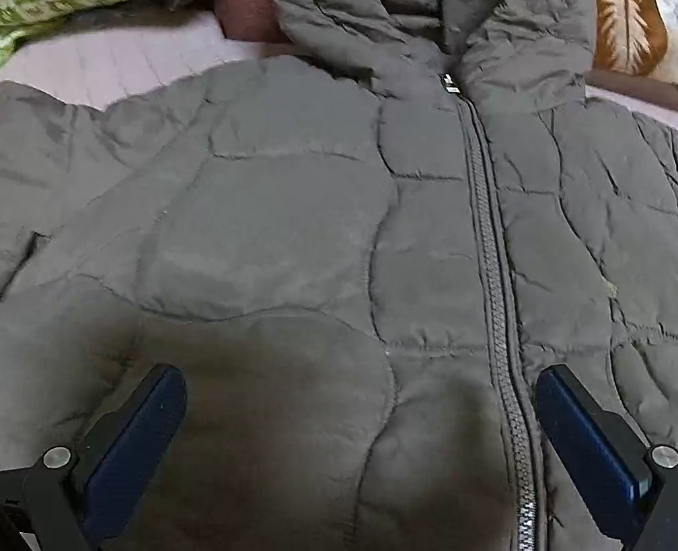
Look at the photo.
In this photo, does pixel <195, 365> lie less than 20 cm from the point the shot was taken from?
Yes

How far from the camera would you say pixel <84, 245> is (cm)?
16.6 cm

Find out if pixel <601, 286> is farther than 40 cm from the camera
No

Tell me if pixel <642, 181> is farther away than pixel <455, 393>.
Yes

